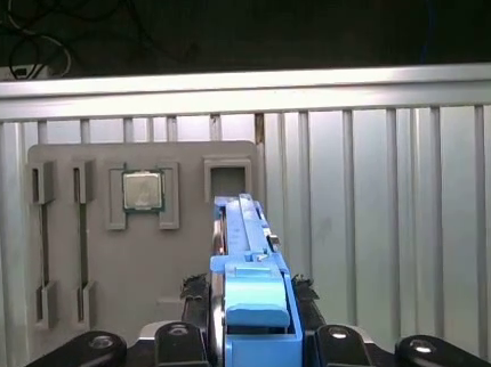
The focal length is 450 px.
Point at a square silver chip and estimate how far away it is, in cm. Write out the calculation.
Position in the image: (142, 186)
Opposite edges: (123, 190), (162, 190)
Apparent size = 162 - 123 = 39 px
Real size: about 3.4 cm
Depth = focal length * real size / apparent size = 450 * 3.4 / 39 = 39.2 cm
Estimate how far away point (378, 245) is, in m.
0.410
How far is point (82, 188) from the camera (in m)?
0.381
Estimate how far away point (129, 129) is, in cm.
41.2
